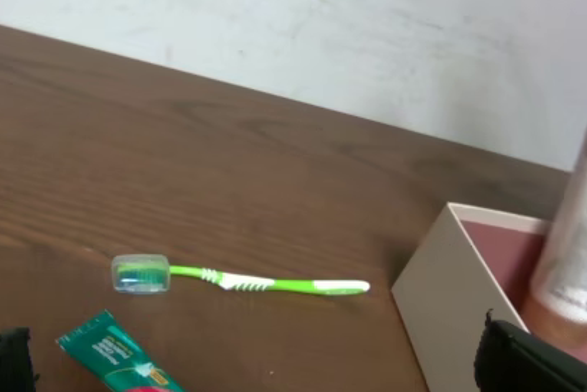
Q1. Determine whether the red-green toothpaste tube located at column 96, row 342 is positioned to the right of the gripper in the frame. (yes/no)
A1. No.

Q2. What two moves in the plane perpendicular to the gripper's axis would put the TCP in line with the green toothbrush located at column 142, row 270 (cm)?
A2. 6.8 cm to the left; 11.4 cm down.

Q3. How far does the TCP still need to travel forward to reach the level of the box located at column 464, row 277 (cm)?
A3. 16.4 cm.

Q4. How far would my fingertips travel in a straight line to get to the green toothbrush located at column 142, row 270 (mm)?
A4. 223 mm.

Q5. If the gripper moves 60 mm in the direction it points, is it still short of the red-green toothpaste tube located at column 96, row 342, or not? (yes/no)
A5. Yes.

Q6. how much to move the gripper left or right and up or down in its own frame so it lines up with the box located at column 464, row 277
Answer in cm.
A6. 13.6 cm to the right; 10.8 cm down.

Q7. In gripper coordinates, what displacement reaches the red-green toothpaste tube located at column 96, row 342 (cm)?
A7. 8.3 cm to the left; 12.0 cm down; 12.2 cm forward.

